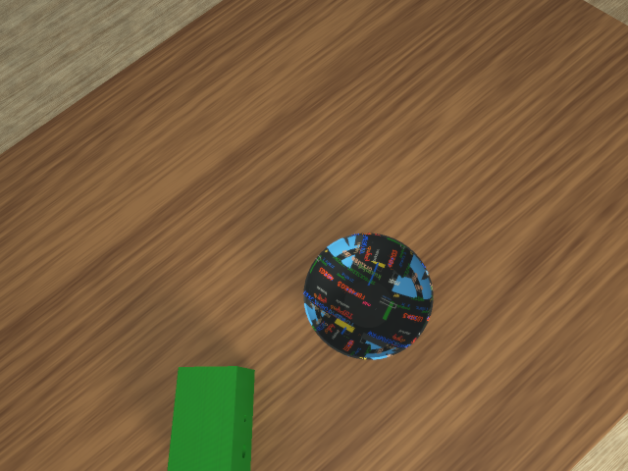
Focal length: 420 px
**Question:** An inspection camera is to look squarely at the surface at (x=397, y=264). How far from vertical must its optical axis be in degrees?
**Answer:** 53°

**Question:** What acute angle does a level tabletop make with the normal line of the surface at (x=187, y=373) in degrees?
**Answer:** 90°

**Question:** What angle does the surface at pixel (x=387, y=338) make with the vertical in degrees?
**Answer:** 45°

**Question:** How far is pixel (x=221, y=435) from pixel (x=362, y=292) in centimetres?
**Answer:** 13.4cm

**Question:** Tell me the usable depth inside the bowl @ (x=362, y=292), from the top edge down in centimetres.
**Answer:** 3.5cm

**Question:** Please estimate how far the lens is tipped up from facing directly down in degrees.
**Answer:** 22°

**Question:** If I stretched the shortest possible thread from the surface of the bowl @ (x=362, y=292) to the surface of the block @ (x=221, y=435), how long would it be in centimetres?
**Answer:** 5.3cm

